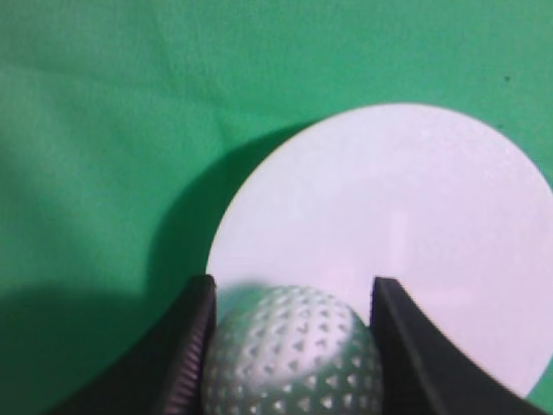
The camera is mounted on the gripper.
Pixel (447, 118): less than 33 centimetres from camera? (Y/N) Y
how far between pixel (122, 320) and pixel (365, 82)
Give it in cm. 12.2 centimetres
I'm wondering how far pixel (447, 118) is from pixel (36, 102). Give it in cm. 14.1 centimetres
Give me the depth of pixel (36, 102). Give it in cm. 17.8 centimetres
Between pixel (16, 182) and pixel (275, 171), how far is it in cm? 9.6 centimetres
Give the range difference of pixel (122, 320) relative to pixel (275, 171). Give it in cm. 2.5 centimetres
how far away is pixel (16, 182) from the camera in this shot
Give it in cm. 18.2 centimetres
